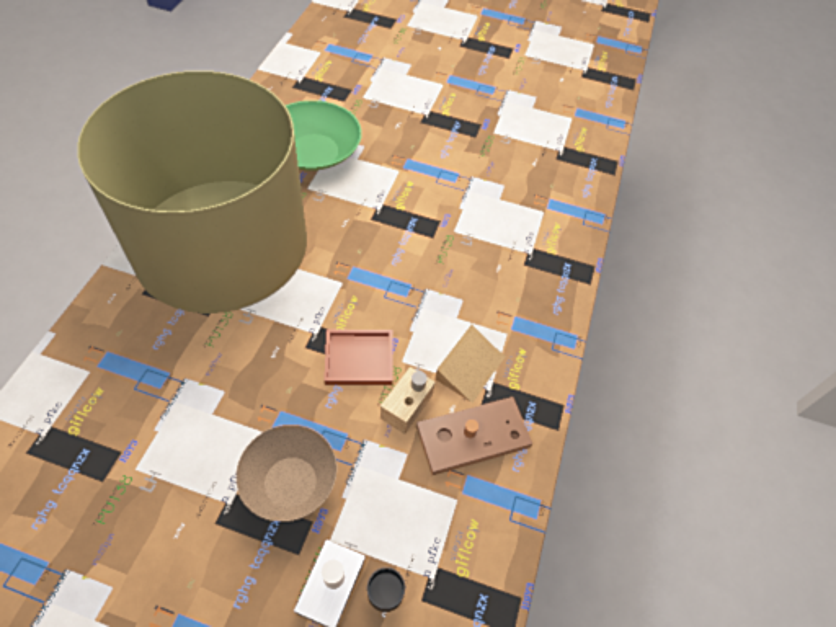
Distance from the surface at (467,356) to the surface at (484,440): 11.7 cm
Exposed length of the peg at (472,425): 2.1 cm
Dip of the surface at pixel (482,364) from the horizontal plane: 26 degrees
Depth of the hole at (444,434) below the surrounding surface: 0.9 cm
